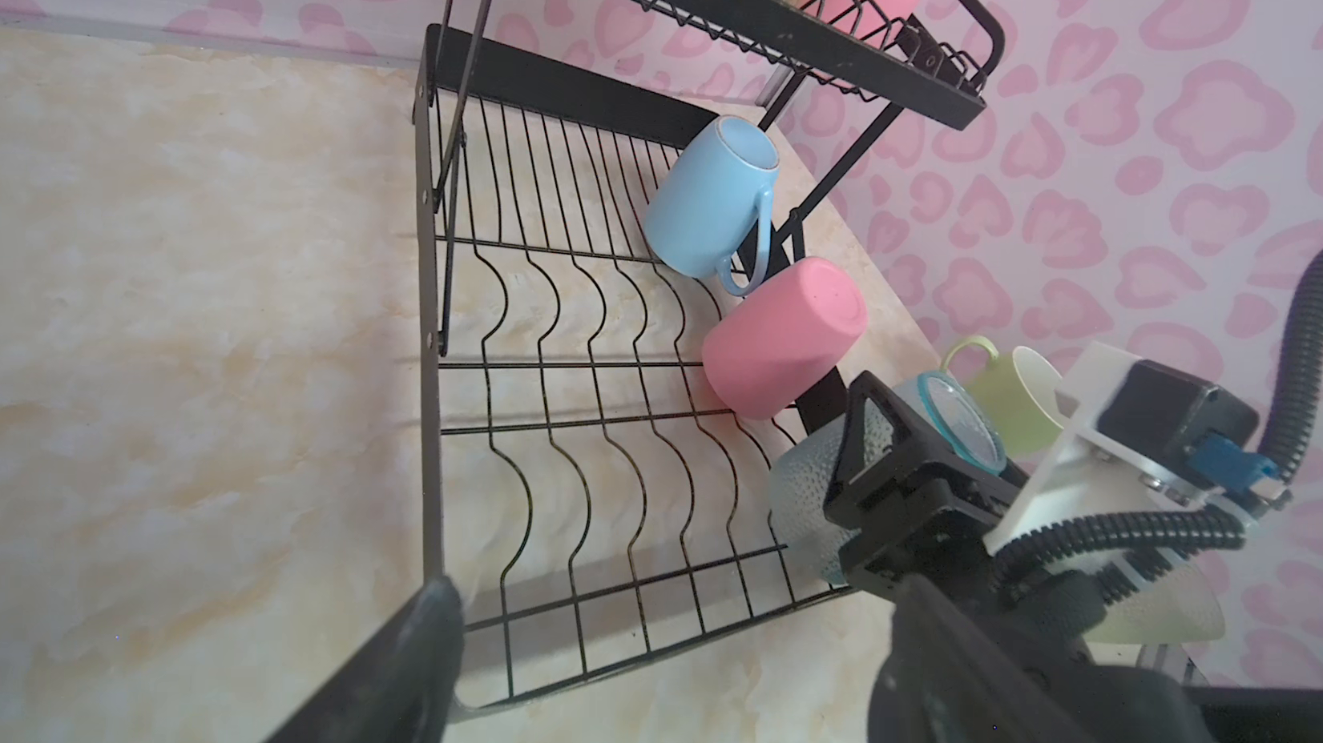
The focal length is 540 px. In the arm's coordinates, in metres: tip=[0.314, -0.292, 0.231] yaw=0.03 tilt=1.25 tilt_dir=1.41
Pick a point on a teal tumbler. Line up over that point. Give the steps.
Teal tumbler: at (806, 486)
Where the gripper would land: (436, 733)
Error right in the picture ≈ 0.158 m
Error up in the picture ≈ 0.104 m
Picture right, in the arm's axes = (cos(yaw), sin(yaw)) = (cos(0.03), sin(0.03)) = (1.000, 0.030)
Picture up, in the arm's axes = (-sin(yaw), cos(yaw)) = (-0.030, 1.000)
Move = error right × picture right + error up × picture up = 0.158 × (1.000, 0.030) + 0.104 × (-0.030, 1.000) = (0.155, 0.109) m
Goal = tip + move = (0.314, -0.292) + (0.155, 0.109) = (0.469, -0.183) m
Length of the move = √(0.155² + 0.109²) = 0.189 m
Lined up before moving (within 0.02 m)? 0.189 ≥ 0.02, so no
